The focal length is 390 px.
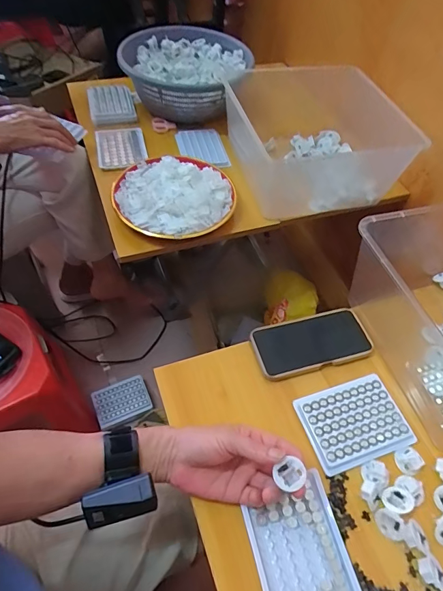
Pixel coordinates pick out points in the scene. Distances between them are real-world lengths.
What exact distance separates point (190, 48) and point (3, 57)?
0.41 metres

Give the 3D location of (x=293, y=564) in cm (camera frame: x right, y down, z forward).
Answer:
(7.4, 27.7, 40.6)

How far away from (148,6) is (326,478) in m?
1.04

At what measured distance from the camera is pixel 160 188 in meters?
0.64

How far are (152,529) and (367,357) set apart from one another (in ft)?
1.16

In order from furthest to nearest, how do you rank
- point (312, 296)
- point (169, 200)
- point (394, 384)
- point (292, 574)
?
point (312, 296) → point (169, 200) → point (394, 384) → point (292, 574)

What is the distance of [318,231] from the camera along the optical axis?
4.051 feet

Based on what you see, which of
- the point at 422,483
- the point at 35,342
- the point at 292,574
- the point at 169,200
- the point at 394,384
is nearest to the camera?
the point at 292,574

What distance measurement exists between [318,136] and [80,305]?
2.340ft

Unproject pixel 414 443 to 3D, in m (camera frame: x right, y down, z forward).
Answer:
(0.235, 0.180, 0.480)

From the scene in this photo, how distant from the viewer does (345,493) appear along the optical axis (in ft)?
1.48

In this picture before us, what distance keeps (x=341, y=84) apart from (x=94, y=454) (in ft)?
2.70

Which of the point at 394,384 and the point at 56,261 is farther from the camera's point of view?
the point at 56,261

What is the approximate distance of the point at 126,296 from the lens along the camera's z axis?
3.415ft

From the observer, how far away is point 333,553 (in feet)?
1.35

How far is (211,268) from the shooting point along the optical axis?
4.025 feet

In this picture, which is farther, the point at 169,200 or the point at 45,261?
the point at 45,261

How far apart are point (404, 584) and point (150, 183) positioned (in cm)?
62.3

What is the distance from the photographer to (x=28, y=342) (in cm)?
72.7

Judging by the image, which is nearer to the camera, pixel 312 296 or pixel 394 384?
pixel 394 384

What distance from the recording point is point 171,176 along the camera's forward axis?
0.65m

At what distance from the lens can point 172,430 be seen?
438 mm

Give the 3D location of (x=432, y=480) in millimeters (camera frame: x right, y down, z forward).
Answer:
(244, 214, 455)
